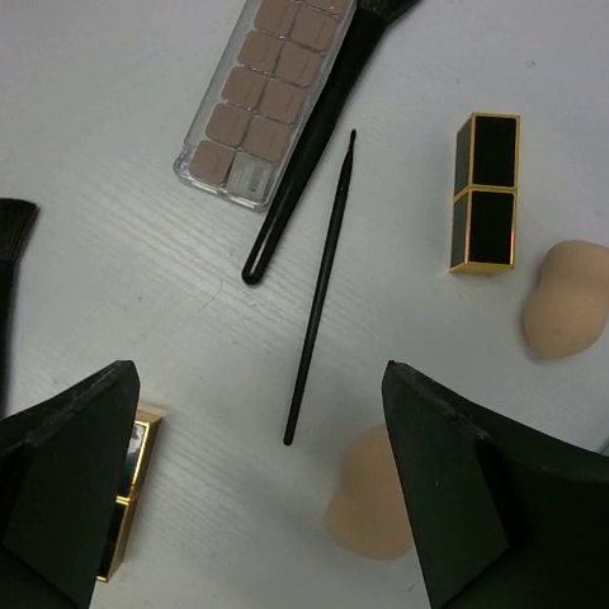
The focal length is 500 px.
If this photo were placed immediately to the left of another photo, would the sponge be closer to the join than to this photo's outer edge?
Yes
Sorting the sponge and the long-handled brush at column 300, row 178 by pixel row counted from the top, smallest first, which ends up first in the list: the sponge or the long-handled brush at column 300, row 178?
The long-handled brush
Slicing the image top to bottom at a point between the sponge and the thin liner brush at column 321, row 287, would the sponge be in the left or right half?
Right
